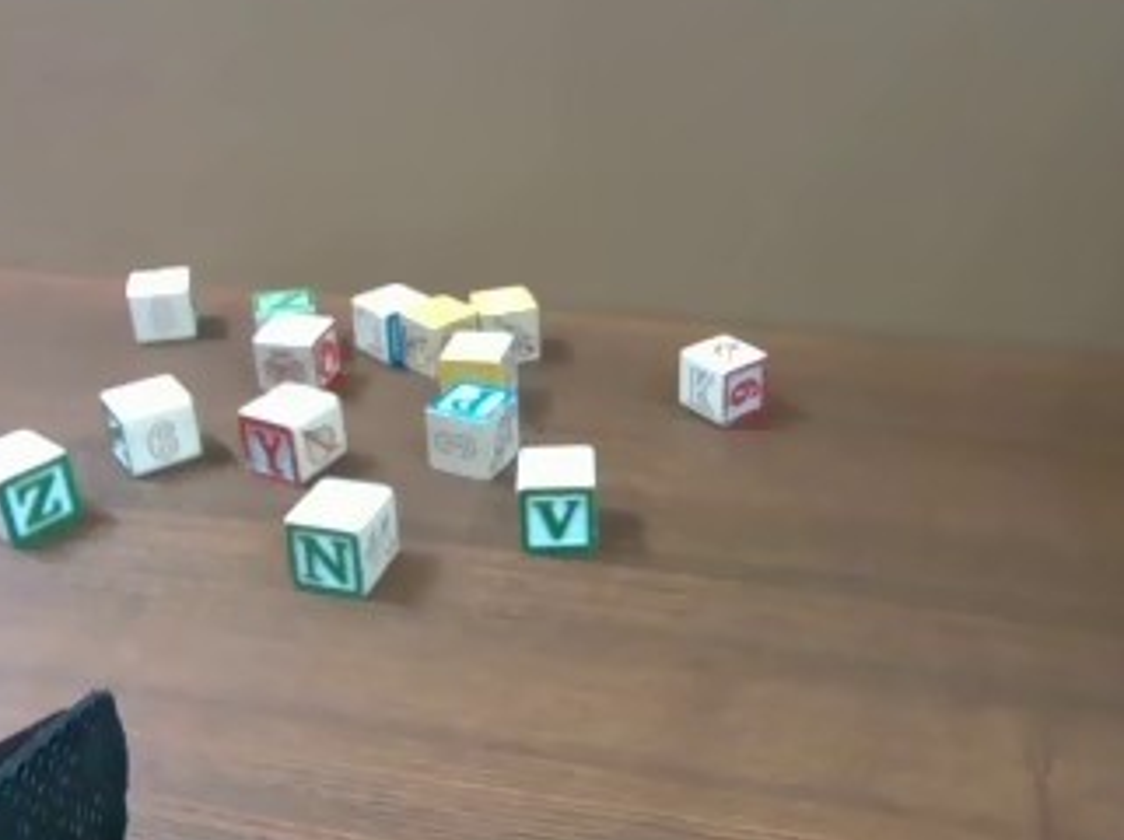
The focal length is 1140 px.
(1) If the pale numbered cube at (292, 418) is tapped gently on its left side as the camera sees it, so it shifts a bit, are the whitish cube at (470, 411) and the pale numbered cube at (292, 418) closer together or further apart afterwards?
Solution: closer together
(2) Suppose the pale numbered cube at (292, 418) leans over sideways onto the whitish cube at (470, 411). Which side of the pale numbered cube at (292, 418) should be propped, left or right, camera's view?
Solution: right
